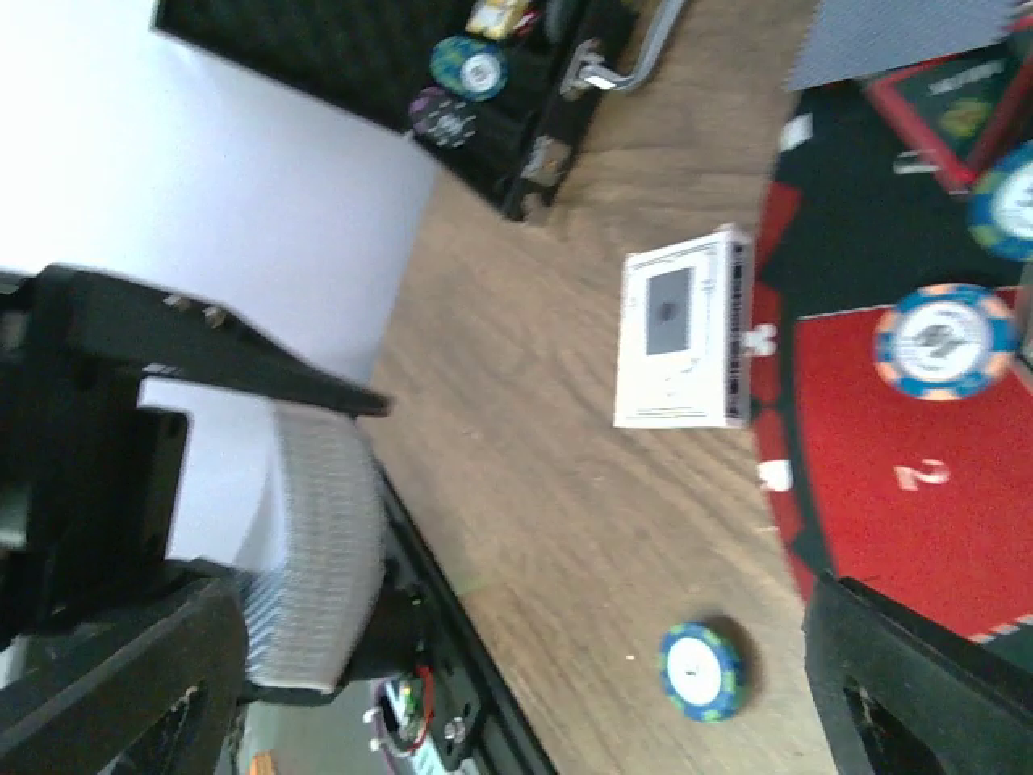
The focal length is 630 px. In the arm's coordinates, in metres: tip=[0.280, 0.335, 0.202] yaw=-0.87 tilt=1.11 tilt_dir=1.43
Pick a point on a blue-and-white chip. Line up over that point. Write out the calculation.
Blue-and-white chip: pixel (701, 666)
Going straight down, the gripper lands at: (985, 597)
Gap right in the image ≈ -0.108 m
Gap up in the image ≈ -0.030 m
Image right, in the arm's axes = (cos(yaw), sin(yaw)) = (cos(-0.87), sin(-0.87)) = (0.645, -0.764)
Image up, in the arm's axes = (-sin(yaw), cos(yaw)) = (0.764, 0.645)
Move = gap right * image right + gap up * image up = -0.108 * (0.645, -0.764) + (-0.030) * (0.764, 0.645) = (-0.093, 0.063) m
Target = tip + move = (0.280, 0.335) + (-0.093, 0.063) = (0.187, 0.398) m
Length of the move = sqrt((-0.093)^2 + 0.063^2) = 0.112 m
Lined up to begin with (within 0.02 m)? 0.112 >= 0.02, so no
